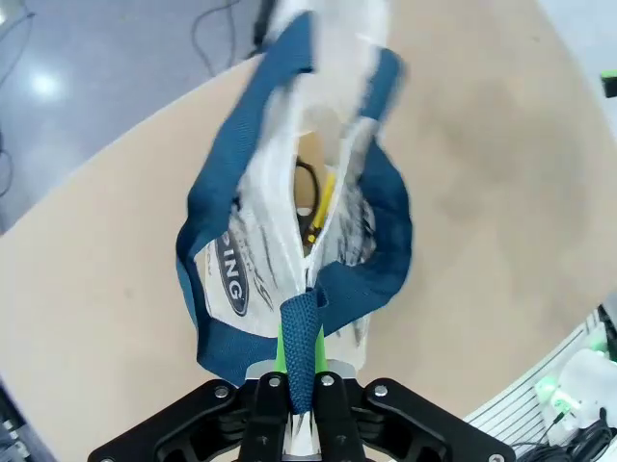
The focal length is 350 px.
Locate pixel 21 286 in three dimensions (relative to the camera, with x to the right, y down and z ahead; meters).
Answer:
(-0.489, 0.062, 0.431)

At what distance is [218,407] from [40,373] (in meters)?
0.595

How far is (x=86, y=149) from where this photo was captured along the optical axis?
1.233 meters

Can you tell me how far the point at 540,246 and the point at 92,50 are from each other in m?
1.820

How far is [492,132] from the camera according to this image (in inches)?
16.86

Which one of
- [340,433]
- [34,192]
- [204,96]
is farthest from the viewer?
[34,192]

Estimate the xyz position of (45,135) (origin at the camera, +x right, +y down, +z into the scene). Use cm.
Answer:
(-126.2, -53.4, 122.0)

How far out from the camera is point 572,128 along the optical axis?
1.425 ft

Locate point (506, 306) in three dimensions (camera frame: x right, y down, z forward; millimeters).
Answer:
(274, 82, 446)

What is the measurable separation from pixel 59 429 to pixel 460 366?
69.2 cm

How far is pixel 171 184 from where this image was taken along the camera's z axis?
0.428 meters

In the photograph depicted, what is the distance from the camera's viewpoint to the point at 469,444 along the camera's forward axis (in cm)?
7.0

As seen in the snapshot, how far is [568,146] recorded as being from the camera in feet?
1.431

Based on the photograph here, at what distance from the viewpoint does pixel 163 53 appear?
1223mm

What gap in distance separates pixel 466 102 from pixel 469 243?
197 mm

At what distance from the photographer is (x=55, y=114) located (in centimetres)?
121.4

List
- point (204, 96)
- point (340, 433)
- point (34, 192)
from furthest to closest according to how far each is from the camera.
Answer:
point (34, 192) → point (204, 96) → point (340, 433)

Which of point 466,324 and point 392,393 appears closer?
point 392,393

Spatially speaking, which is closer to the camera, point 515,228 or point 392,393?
point 392,393

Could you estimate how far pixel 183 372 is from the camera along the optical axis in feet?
1.463

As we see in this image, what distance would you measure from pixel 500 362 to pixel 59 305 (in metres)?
0.680

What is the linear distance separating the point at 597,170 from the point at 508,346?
33.5 cm

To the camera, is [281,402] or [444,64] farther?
[444,64]
